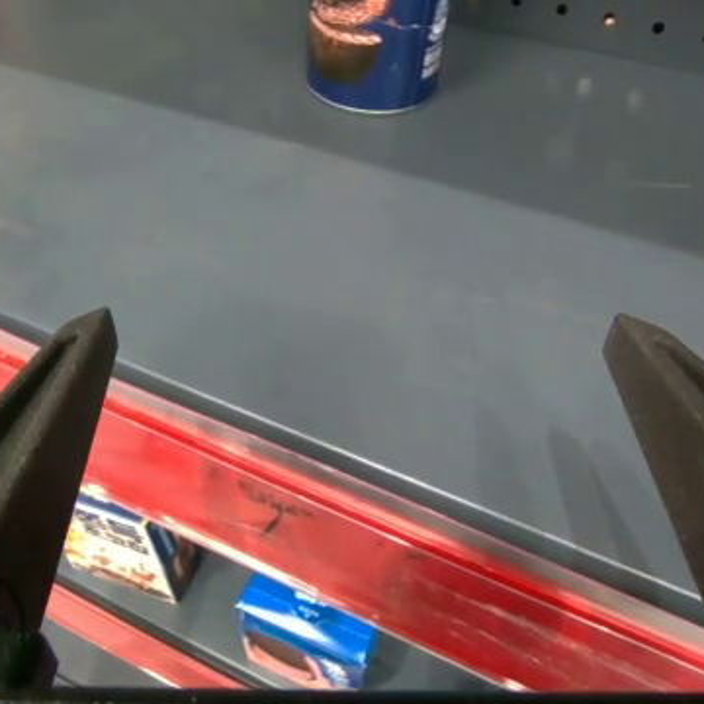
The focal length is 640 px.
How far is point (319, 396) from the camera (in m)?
0.28
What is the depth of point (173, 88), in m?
0.45
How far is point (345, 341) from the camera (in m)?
0.30
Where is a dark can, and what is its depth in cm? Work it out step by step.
Location: (376, 38)
Endpoints: (309, 56), (440, 56)
Size in pixels = 440 - 309 = 131 px
Physical size ≈ 8.9 cm
Depth = focal length * physical size / size in pixels = 640 * 8.9 / 131 = 43.5 cm
